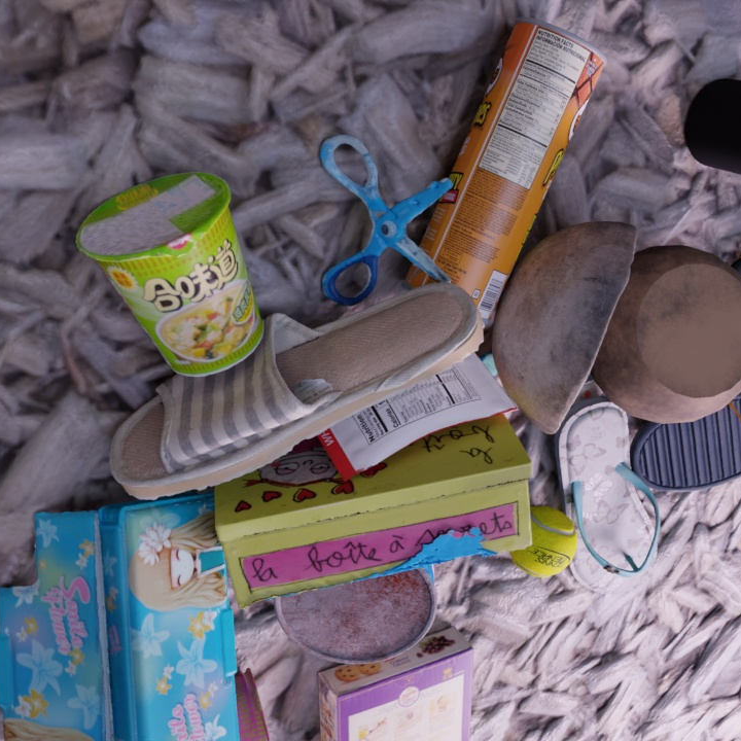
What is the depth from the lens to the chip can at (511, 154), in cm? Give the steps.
Opposite edges: (565, 32), (453, 283)
Physical span parallel to the image plane ≈ 20.9 cm
Span in the image = sqrt((565 - 453)^2 + (283 - 32)^2) = 275 px
Focal length ≈ 940 px
Distance = focal length * physical span / span in the image = 940 * 20.9 / 275 = 71.4 cm
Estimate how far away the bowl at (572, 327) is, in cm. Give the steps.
Opposite edges: (625, 223), (540, 430)
Physical span parallel to the image plane ≈ 17.9 cm
Span in the image = sqrt((625 - 540)^2 + (430 - 223)^2) = 224 px
Distance = focal length * physical span / span in the image = 940 * 17.9 / 224 = 75.1 cm
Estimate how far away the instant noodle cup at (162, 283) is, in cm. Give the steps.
Opposite edges: (153, 179), (202, 376)
Physical span parallel to the image plane ≈ 13.3 cm
Span in the image = sqrt((202 - 153)^2 + (376 - 179)^2) = 203 px
Distance = focal length * physical span / span in the image = 940 * 13.3 / 203 = 61.6 cm
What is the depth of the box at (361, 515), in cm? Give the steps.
Opposite edges: (215, 533), (531, 465)
Physical span parallel to the image plane ≈ 23.9 cm
Span in the image = sqrt((531 - 215)^2 + (533 - 465)^2) = 323 px
Distance = focal length * physical span / span in the image = 940 * 23.9 / 323 = 69.6 cm
